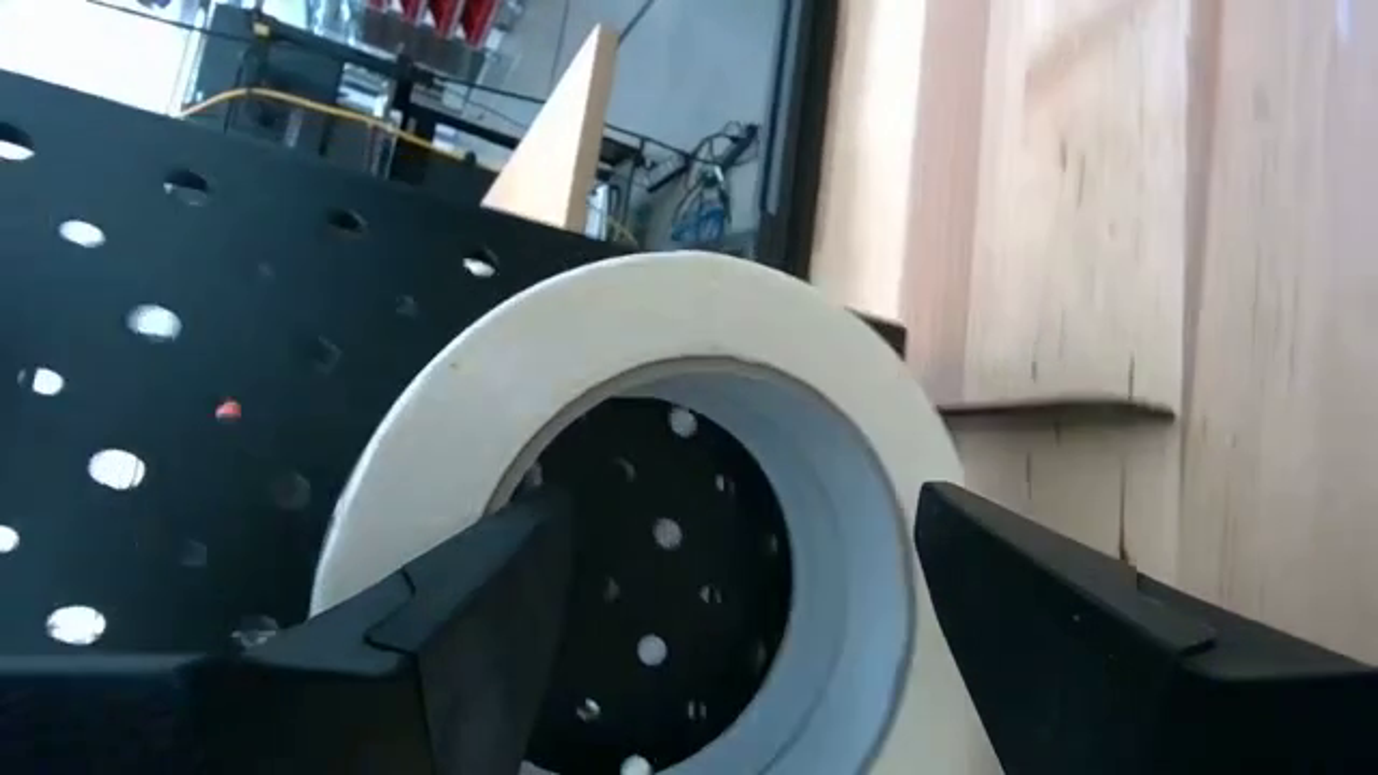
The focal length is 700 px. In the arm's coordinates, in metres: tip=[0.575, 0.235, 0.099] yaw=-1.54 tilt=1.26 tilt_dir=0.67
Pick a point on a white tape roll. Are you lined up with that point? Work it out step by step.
White tape roll: at (692, 330)
Spot straight below the gripper: (904, 543)
Error right in the picture ≈ 0.008 m, after correcting for the viewing angle (in raw pixels, the point is left of the landing spot)
Error up in the picture ≈ 0.025 m
Picture right, in the arm's axes = (cos(yaw), sin(yaw)) = (cos(-1.54), sin(-1.54)) = (0.031, -1.000)
Picture up, in the arm's axes = (-sin(yaw), cos(yaw)) = (1.000, 0.031)
Move = error right * picture right + error up * picture up = 0.008 * (0.031, -1.000) + 0.025 * (1.000, 0.031) = (0.025, -0.007) m
New position = tip + move = (0.575, 0.235) + (0.025, -0.007) = (0.600, 0.228) m
Length of the move = sqrt(0.025^2 + (-0.007)^2) = 0.026 m
Lined up (within 0.02 m)? 0.026 >= 0.02, so no
